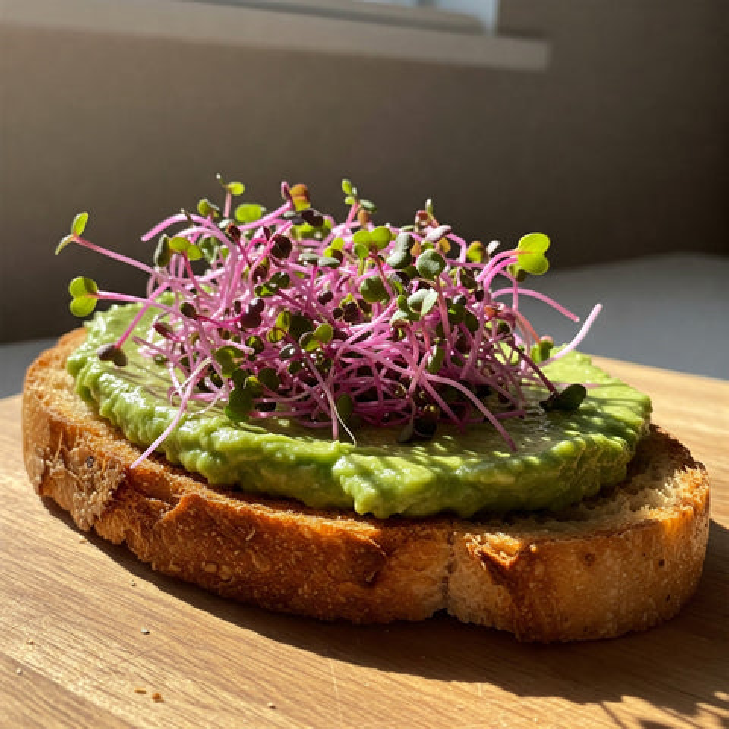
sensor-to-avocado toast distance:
32.0 cm
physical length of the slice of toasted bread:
12.9 cm
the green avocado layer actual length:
10.7 cm
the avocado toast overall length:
13.6 cm
